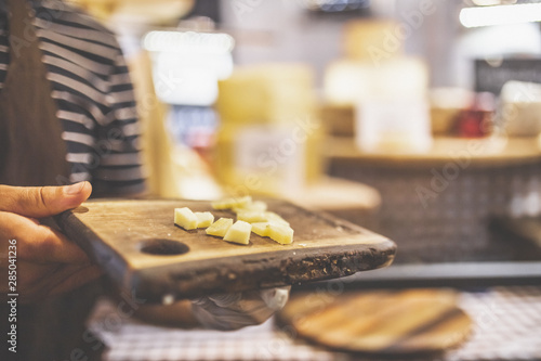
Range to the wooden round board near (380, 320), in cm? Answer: 111.6 cm.
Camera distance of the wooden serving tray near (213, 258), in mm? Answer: 747 mm.
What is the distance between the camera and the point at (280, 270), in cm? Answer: 76.8 cm.
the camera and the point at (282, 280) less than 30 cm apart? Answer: No.
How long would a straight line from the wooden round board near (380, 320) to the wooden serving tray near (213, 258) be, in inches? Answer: 17.5 in.
